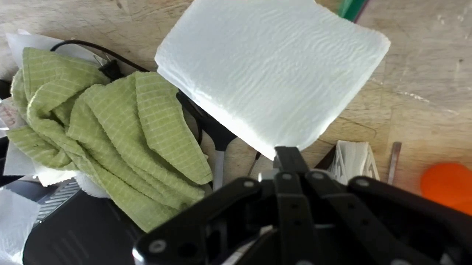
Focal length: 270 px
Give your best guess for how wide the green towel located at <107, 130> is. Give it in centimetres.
About 16 cm.

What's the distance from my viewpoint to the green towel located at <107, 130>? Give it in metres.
About 0.36 m.

